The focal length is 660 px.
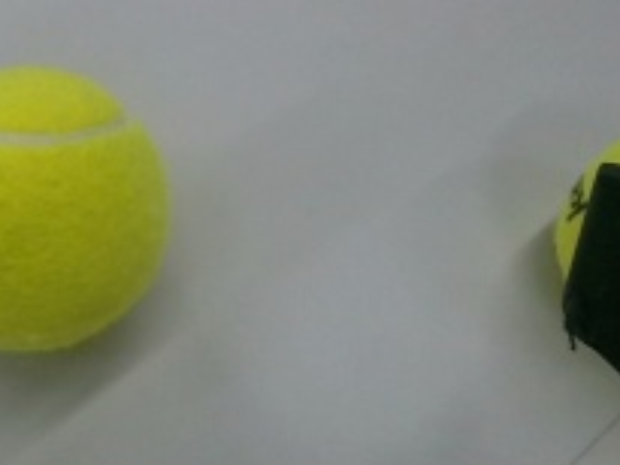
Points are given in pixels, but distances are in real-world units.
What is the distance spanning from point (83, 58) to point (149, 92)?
24 mm

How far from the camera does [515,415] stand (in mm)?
192

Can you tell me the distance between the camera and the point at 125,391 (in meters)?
0.16

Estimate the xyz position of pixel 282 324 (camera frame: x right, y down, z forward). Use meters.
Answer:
(-0.008, 0.026, 0.184)

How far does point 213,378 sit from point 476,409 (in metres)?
0.07

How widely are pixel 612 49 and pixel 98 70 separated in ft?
0.62

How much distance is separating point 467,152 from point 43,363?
0.486 feet

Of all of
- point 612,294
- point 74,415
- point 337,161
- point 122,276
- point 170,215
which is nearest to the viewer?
point 612,294

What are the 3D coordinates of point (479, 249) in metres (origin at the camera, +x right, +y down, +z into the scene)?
(0.050, 0.005, 0.211)

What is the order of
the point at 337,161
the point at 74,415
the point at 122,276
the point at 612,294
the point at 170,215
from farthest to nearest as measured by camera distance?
the point at 337,161
the point at 170,215
the point at 74,415
the point at 122,276
the point at 612,294

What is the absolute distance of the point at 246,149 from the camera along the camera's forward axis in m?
0.20

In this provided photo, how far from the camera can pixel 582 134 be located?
242 millimetres

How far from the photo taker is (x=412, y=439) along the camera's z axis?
0.18m

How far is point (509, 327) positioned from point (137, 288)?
114 mm

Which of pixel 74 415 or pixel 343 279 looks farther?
pixel 343 279

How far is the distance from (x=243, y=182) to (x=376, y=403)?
2.90 inches

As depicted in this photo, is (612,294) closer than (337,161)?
Yes

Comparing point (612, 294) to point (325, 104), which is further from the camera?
point (325, 104)

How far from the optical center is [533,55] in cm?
25.2

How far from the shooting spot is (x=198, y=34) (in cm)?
21.6

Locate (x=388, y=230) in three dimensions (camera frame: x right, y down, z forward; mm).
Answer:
(23, 0, 205)

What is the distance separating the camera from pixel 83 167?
0.13m

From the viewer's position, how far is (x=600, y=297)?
0.09 meters
